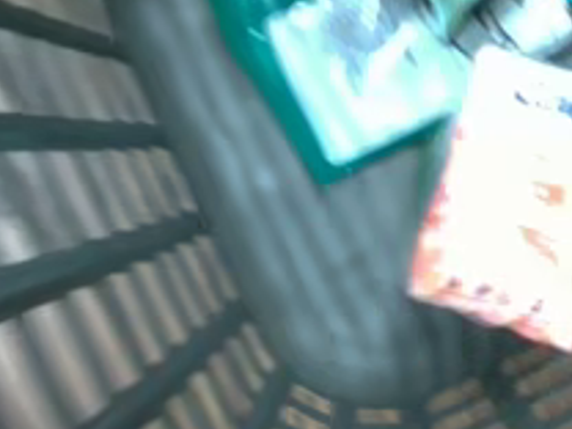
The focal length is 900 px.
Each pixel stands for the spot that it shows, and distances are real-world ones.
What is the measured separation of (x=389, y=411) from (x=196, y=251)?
0.313 ft

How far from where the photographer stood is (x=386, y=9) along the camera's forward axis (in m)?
0.336

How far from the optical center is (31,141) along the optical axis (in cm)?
24.2

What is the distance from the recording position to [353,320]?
0.352m

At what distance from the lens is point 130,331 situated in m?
0.245

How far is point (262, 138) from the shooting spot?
1.157 ft

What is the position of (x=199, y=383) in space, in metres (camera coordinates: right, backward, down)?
(-0.023, -0.270, 0.047)

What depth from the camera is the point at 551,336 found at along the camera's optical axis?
0.774ft

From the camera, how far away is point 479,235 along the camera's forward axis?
237 mm

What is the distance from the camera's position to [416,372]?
0.349m

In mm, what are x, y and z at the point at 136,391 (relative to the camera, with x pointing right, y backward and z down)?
(-34, -233, 42)

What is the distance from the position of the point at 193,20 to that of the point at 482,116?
15.2 cm

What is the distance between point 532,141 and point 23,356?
0.436 feet

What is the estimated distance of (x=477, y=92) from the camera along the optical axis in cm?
23.9

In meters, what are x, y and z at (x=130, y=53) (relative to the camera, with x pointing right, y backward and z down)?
(-0.055, -0.342, -0.060)

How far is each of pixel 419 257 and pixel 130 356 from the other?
0.250 feet
